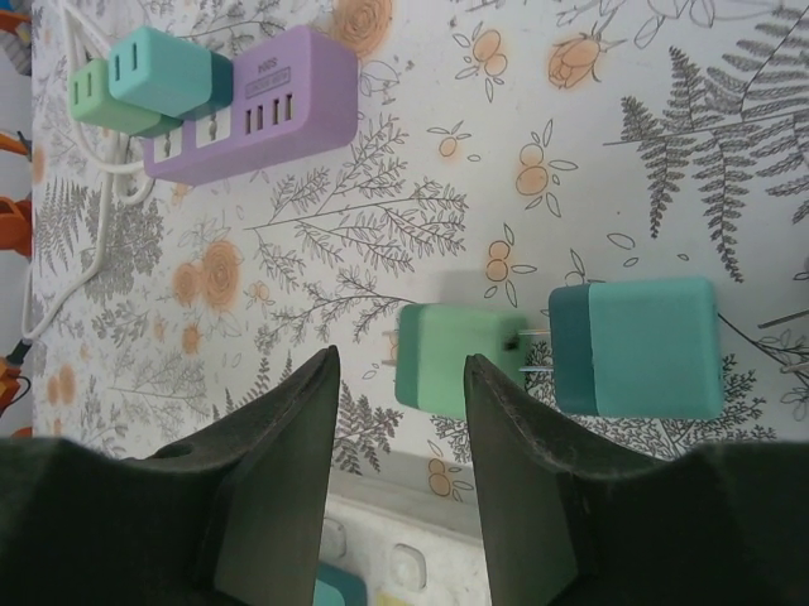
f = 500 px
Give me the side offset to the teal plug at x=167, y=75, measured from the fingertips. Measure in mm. left by 111 mm
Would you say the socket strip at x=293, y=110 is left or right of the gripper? left
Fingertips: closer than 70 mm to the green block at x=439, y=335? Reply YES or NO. YES
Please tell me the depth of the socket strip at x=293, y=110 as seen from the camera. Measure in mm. roughly 228 mm
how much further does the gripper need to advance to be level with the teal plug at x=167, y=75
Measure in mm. roughly 146 mm
